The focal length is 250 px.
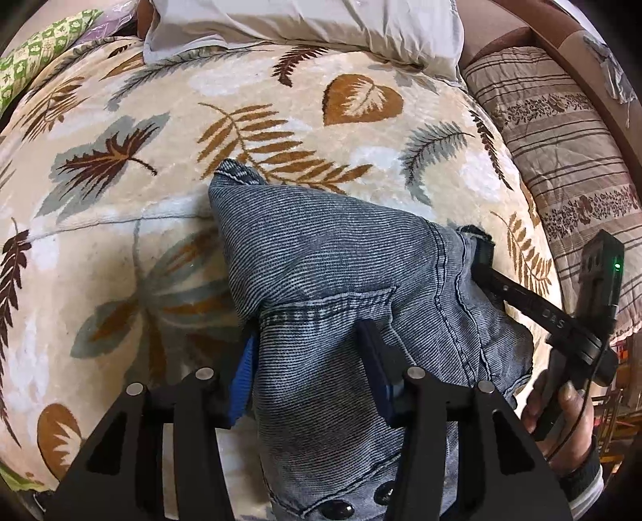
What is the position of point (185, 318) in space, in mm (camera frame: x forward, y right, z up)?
(140, -79, -36)

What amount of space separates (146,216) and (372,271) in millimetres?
163

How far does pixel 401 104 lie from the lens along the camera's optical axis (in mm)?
288

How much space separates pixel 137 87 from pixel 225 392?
35.4 cm

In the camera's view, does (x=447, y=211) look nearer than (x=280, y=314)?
No

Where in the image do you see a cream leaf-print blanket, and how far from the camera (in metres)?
(168, 224), 0.158 metres

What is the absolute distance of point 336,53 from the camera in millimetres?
294

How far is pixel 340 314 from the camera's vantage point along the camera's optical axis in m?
0.111

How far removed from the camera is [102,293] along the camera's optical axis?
0.128 meters

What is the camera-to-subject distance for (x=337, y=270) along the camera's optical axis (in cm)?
11.4

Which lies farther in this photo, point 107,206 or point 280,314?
point 107,206

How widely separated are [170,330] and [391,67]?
51.3 centimetres

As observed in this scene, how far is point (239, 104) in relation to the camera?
217 mm

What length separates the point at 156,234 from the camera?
15.3 centimetres

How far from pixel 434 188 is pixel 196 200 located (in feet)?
0.775

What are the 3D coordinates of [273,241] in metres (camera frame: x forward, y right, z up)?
(0.109, -0.016, 0.009)

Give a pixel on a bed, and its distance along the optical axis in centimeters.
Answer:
(361, 132), 24.2 centimeters

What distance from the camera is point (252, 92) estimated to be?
0.749ft

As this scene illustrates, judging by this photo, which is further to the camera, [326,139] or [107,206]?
[326,139]

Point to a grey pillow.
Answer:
[305,24]
